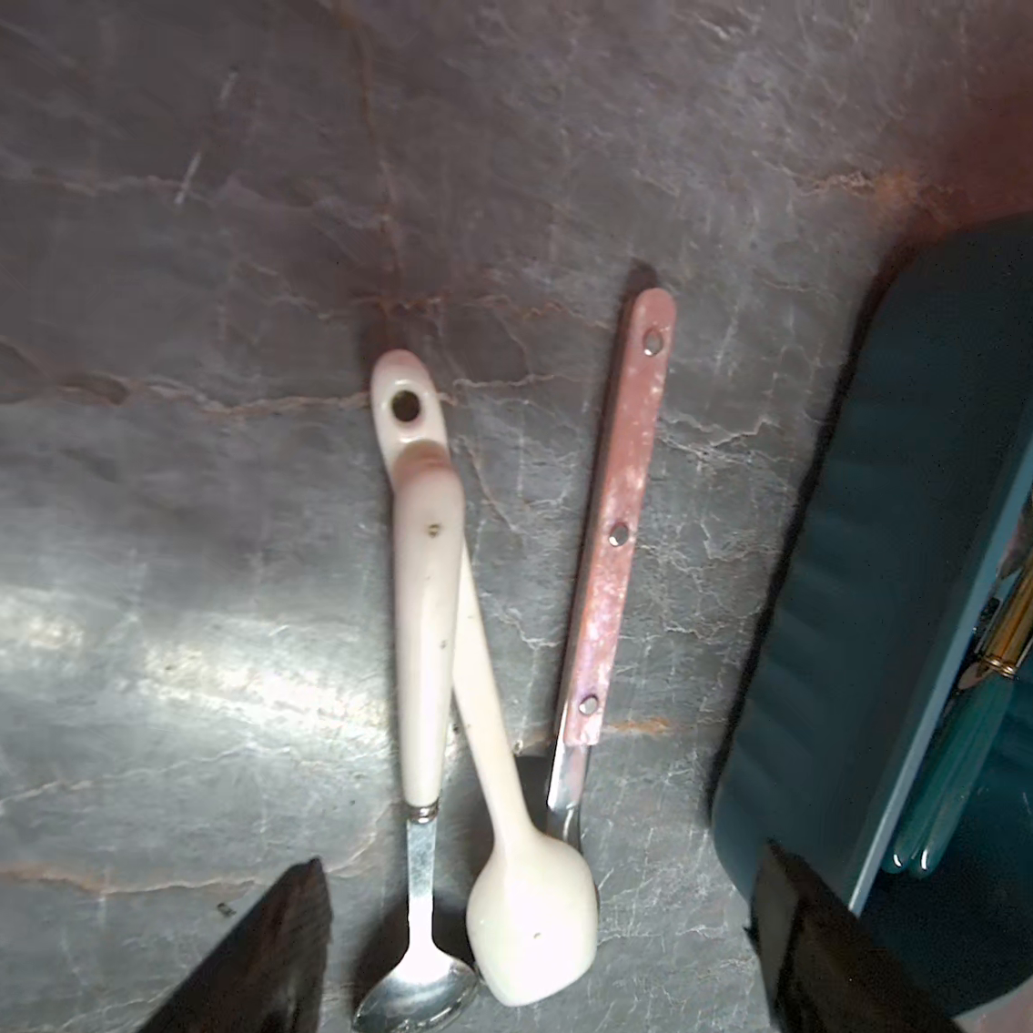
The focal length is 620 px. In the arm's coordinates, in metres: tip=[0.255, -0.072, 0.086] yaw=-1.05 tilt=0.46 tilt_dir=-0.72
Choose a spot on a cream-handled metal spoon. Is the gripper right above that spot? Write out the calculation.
Cream-handled metal spoon: pixel (425, 614)
Where the gripper would land: (437, 689)
Gap right in the image: about -0.002 m
Gap up in the image: about 0.018 m
Image right, in the arm's axes = (cos(yaw), sin(yaw)) = (cos(-1.05), sin(-1.05)) = (0.498, -0.867)
Image up, in the arm's axes = (-sin(yaw), cos(yaw)) = (0.867, 0.498)
Move = gap right * image right + gap up * image up = -0.002 * (0.498, -0.867) + 0.018 * (0.867, 0.498) = (0.015, 0.011) m
New position = tip + move = (0.255, -0.072) + (0.015, 0.011) = (0.270, -0.061) m
Length of the move = sqrt(0.015^2 + 0.011^2) = 0.019 m
Lined up (within 0.02 m)? 0.019 < 0.02, so yes
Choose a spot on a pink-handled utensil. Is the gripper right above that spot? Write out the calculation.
Pink-handled utensil: pixel (613, 529)
Where the gripper would land: (437, 689)
Gap right in the image: about 0.049 m
Gap up in the image: about 0.029 m
Image right, in the arm's axes = (cos(yaw), sin(yaw)) = (cos(-1.05), sin(-1.05)) = (0.498, -0.867)
Image up, in the arm's axes = (-sin(yaw), cos(yaw)) = (0.867, 0.498)
Move = gap right * image right + gap up * image up = 0.049 * (0.498, -0.867) + 0.029 * (0.867, 0.498) = (0.050, -0.028) m
New position = tip + move = (0.255, -0.072) + (0.050, -0.028) = (0.305, -0.100) m
Length of the move = sqrt(0.050^2 + (-0.028)^2) = 0.057 m
Lined up (within 0.02 m)? 0.057 >= 0.02, so no
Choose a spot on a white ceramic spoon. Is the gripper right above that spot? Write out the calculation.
White ceramic spoon: pixel (528, 908)
Where the gripper would land: (437, 689)
Gap right in the image: about 0.019 m
Gap up in the image: about -0.063 m
Image right, in the arm's axes = (cos(yaw), sin(yaw)) = (cos(-1.05), sin(-1.05)) = (0.498, -0.867)
Image up, in the arm's axes = (-sin(yaw), cos(yaw)) = (0.867, 0.498)
Move = gap right * image right + gap up * image up = 0.019 * (0.498, -0.867) + (-0.063) * (0.867, 0.498) = (-0.045, -0.048) m
New position = tip + move = (0.255, -0.072) + (-0.045, -0.048) = (0.210, -0.120) m
Length of the move = sqrt((-0.045)^2 + (-0.048)^2) = 0.066 m
Lined up (within 0.02 m)? 0.066 >= 0.02, so no
